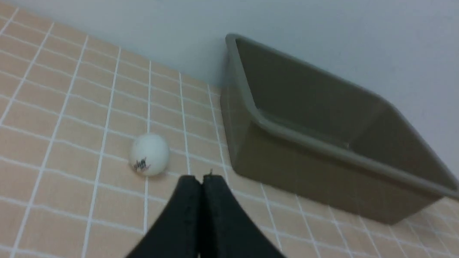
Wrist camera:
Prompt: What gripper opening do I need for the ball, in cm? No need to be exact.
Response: 4 cm

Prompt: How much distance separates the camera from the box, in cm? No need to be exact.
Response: 40 cm

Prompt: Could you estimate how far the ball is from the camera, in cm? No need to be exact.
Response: 37 cm

